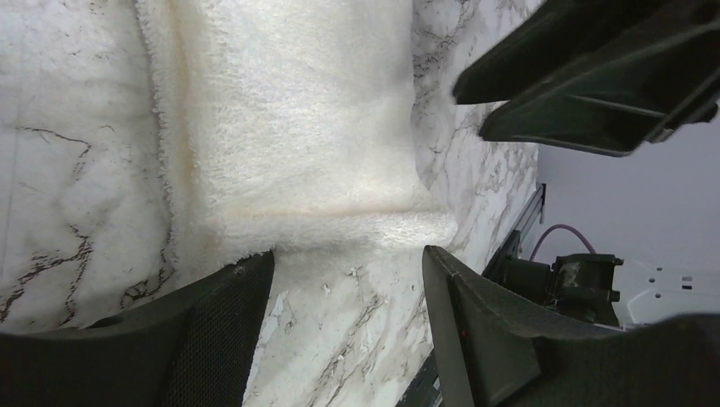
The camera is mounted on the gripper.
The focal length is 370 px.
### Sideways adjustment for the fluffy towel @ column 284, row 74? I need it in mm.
I'd say 21 millimetres left.

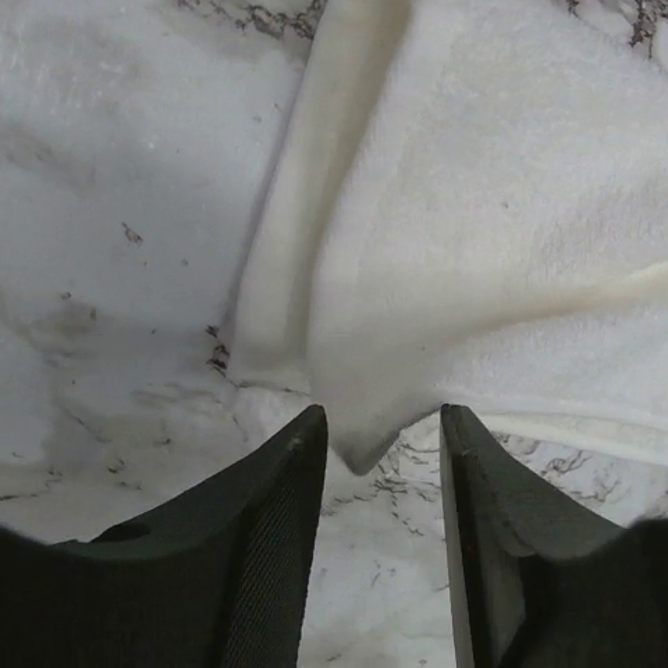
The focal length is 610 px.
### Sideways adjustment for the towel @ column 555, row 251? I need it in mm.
I'd say 58 millimetres right.

